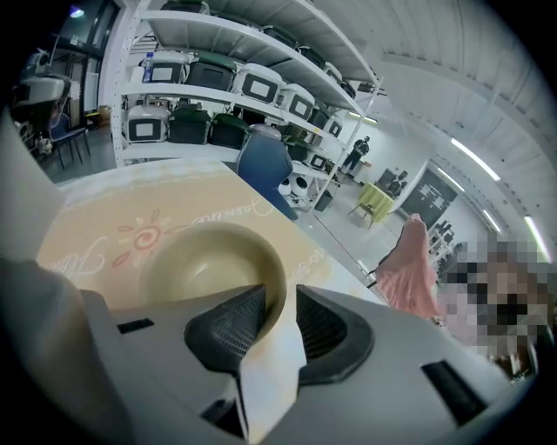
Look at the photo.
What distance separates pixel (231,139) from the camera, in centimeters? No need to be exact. approximately 91 cm
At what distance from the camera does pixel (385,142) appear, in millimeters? approximately 3318 mm
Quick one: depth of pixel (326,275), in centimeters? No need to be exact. approximately 20 cm
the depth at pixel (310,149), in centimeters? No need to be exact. approximately 137 cm
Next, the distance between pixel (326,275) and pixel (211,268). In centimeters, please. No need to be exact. approximately 18 cm
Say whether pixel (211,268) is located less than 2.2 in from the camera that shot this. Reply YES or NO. NO
